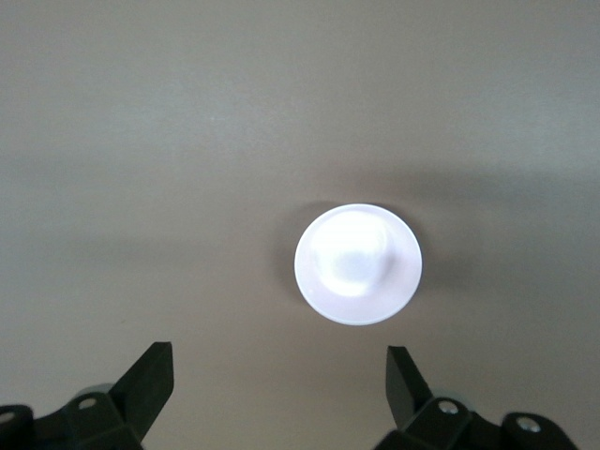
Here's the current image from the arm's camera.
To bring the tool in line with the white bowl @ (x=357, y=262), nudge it right.
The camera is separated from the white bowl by 378 mm.
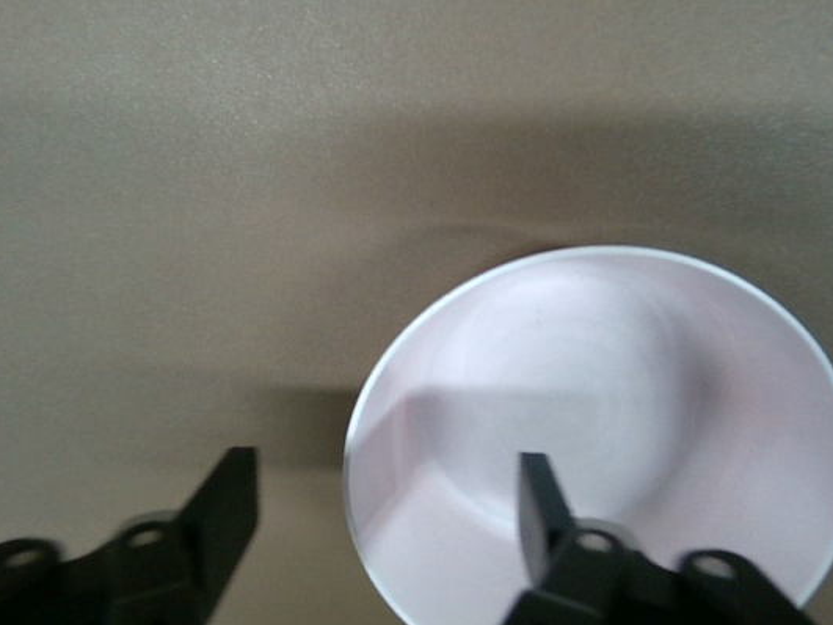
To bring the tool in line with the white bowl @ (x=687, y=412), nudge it right.
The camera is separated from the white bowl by 177 mm.
